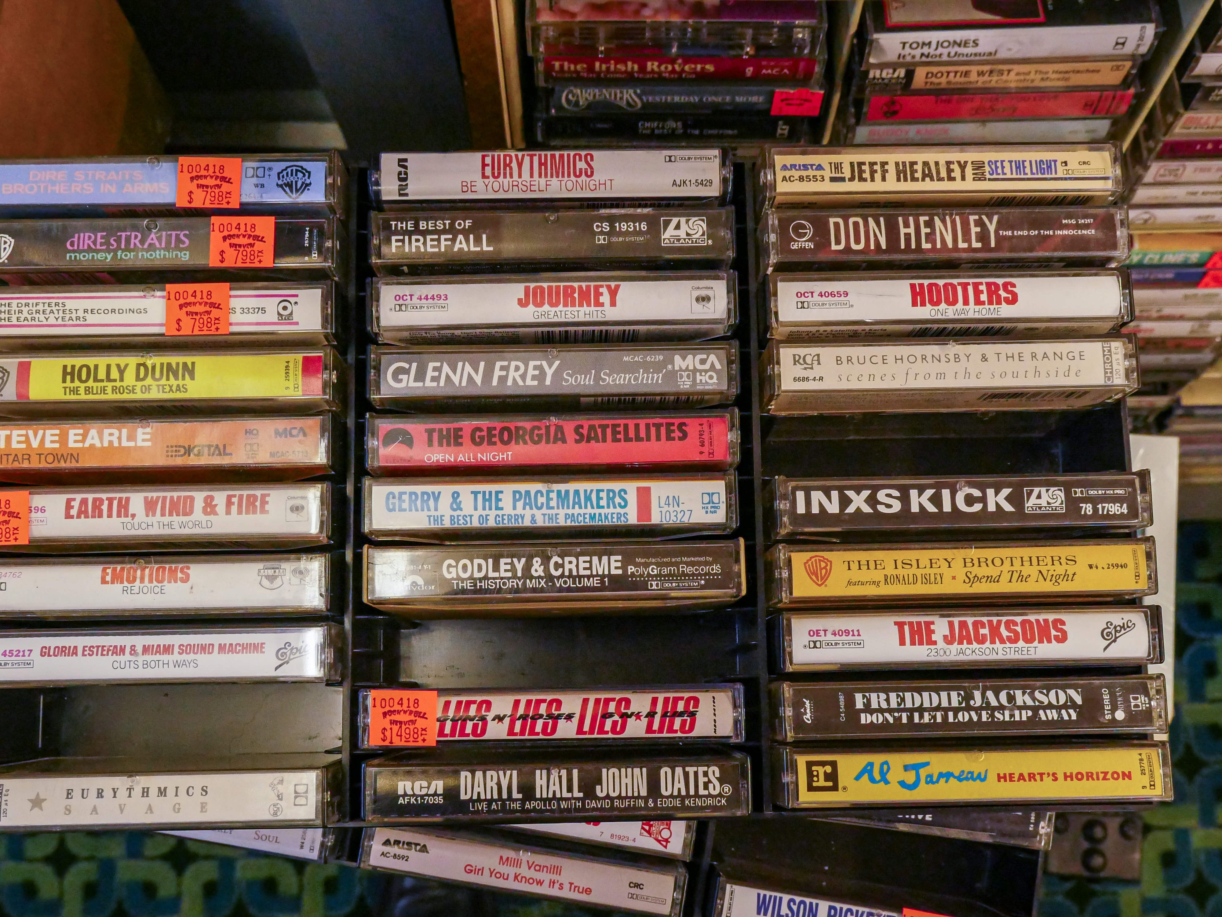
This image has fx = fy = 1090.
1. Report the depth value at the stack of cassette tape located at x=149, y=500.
approximately 0.307 metres
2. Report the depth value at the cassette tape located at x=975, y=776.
approximately 0.304 metres
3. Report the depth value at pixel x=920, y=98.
approximately 0.348 metres
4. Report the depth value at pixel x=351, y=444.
approximately 0.323 metres
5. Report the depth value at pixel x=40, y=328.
approximately 0.307 metres
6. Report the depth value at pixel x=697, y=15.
approximately 0.324 metres
